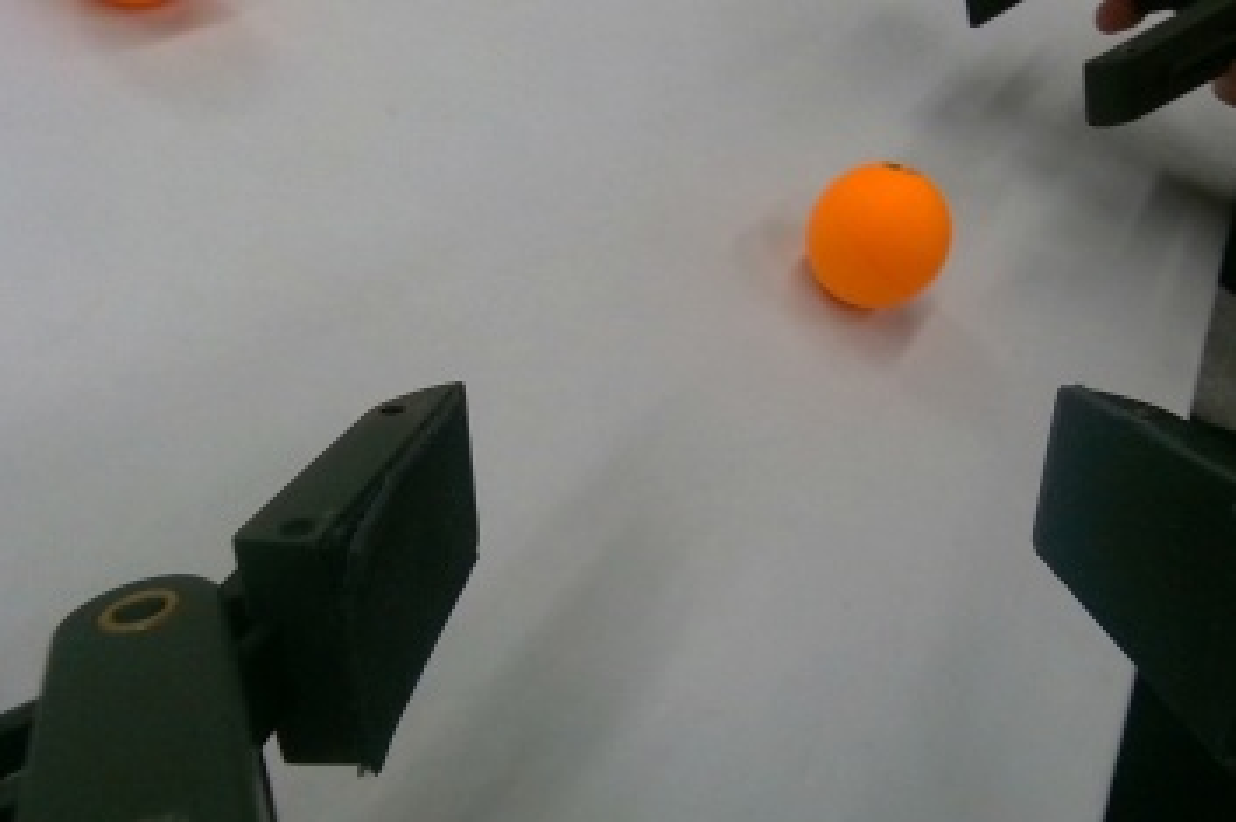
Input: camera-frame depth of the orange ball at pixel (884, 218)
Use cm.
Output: 19.9
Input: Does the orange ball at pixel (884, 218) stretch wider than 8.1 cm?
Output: no
